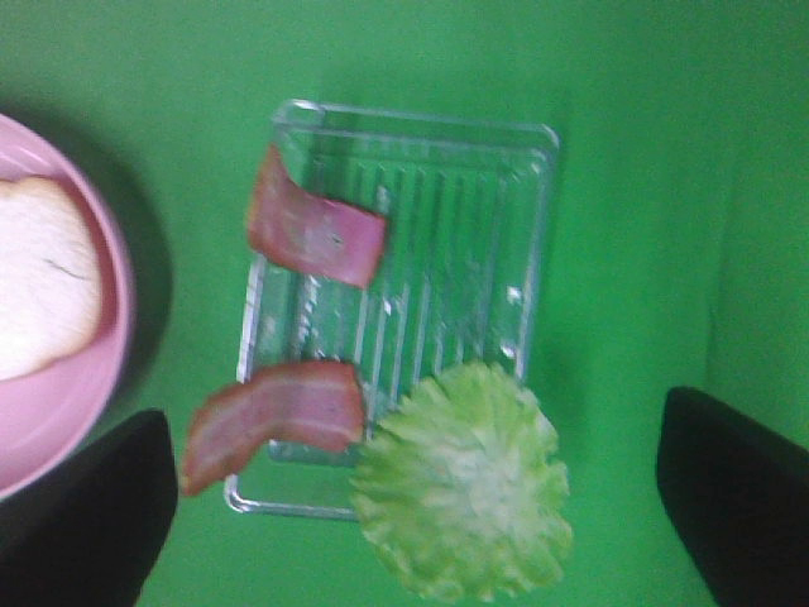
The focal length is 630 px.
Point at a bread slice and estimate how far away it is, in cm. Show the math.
Location: (48, 259)
Endpoints: (51, 180), (51, 361)
Apparent size = 361 − 180 = 181 px
True size ≈ 9.1 cm
Distance = focal length × true size / apparent size = 630 × 9.1 / 181 = 31.7 cm
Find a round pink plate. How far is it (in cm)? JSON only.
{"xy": [52, 405], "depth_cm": 33.7}
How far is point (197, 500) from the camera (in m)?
0.346
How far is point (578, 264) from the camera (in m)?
0.340
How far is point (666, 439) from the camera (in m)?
0.117
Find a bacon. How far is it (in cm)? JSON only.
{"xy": [307, 404], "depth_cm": 33.5}
